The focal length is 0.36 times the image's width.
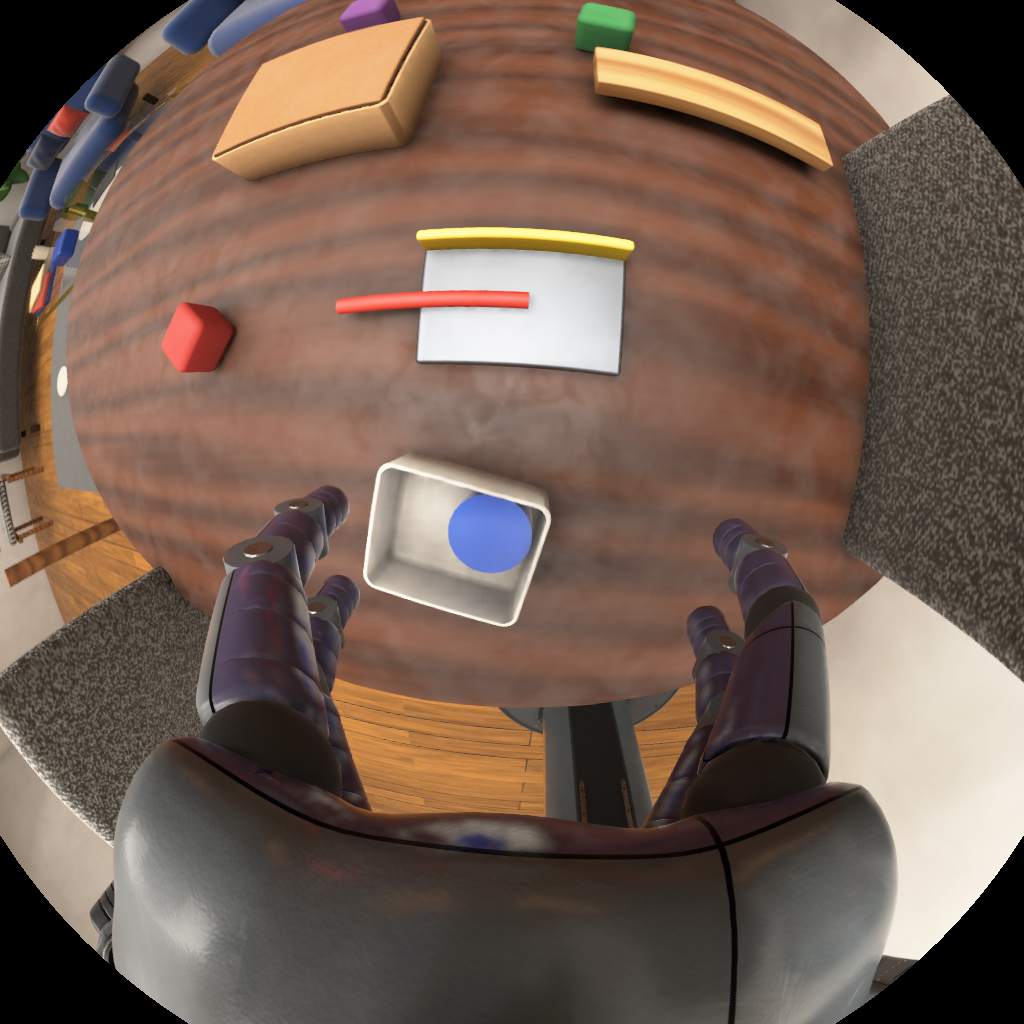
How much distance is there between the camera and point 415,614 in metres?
0.299

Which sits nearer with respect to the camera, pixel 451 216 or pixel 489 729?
pixel 451 216

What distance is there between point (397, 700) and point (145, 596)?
4.049 feet

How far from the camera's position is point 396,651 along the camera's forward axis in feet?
1.031

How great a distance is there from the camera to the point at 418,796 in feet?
5.107

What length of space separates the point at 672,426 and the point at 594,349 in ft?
0.260

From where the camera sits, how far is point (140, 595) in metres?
0.265

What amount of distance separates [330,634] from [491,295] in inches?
8.25

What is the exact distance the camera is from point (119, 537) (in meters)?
1.220

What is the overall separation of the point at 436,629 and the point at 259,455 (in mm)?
221

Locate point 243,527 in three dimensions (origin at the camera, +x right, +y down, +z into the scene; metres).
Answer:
(-0.260, 0.015, 0.287)

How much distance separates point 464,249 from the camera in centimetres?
20.3

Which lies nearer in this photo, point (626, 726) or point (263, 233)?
point (263, 233)

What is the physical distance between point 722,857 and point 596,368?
9.60 inches

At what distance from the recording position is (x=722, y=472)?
0.249 m

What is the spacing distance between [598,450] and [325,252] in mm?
267

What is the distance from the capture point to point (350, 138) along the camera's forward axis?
0.155m

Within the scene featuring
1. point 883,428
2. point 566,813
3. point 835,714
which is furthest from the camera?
point 835,714

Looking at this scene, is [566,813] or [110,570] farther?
[110,570]

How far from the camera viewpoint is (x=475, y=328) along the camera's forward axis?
0.220 metres

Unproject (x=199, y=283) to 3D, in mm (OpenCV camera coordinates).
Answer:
(-310, -227, 215)

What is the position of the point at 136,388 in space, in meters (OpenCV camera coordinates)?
(-0.444, -0.146, 0.248)

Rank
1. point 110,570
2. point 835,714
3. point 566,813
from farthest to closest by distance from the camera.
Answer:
point 110,570 > point 835,714 > point 566,813
